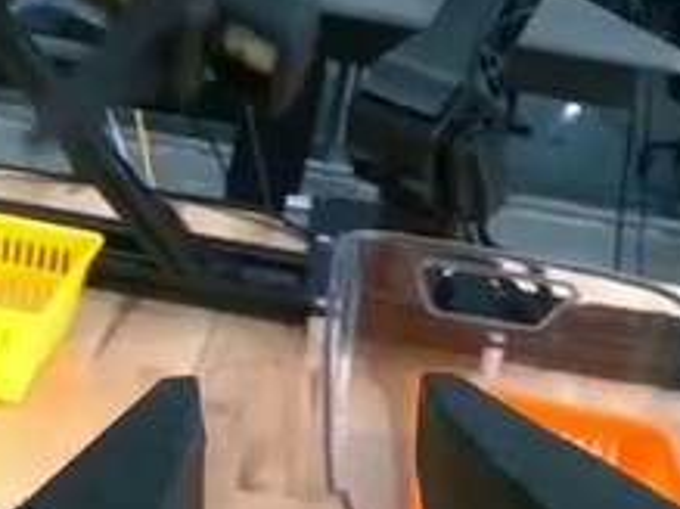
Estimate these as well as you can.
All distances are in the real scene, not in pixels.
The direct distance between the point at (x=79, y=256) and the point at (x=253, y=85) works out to 212 mm.
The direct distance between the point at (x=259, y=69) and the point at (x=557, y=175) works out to 3164 mm.
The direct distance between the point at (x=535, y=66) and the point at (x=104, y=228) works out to 567 mm.
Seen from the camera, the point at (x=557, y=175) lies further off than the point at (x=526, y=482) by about 3377 mm.
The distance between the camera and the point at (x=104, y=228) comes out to 656 mm.
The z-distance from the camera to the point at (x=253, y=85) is 393 mm.
